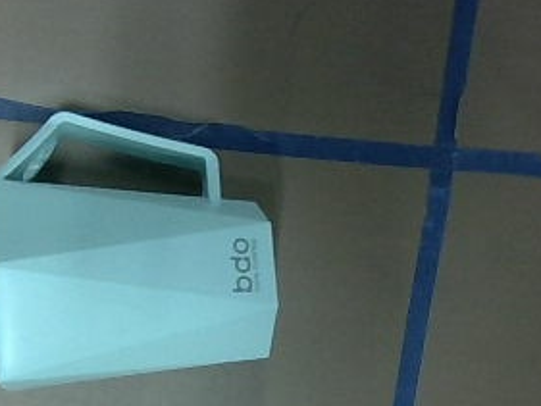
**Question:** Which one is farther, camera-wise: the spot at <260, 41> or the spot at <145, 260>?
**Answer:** the spot at <260, 41>

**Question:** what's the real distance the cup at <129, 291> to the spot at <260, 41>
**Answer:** approximately 125 mm

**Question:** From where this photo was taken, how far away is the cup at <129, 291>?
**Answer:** approximately 317 mm

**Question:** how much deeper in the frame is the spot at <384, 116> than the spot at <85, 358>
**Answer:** approximately 75 mm

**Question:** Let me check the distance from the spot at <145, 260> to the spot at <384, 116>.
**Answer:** approximately 130 mm

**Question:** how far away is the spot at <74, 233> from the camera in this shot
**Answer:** approximately 319 mm

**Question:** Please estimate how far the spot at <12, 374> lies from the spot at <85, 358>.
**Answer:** approximately 26 mm

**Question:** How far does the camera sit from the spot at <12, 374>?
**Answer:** approximately 311 mm

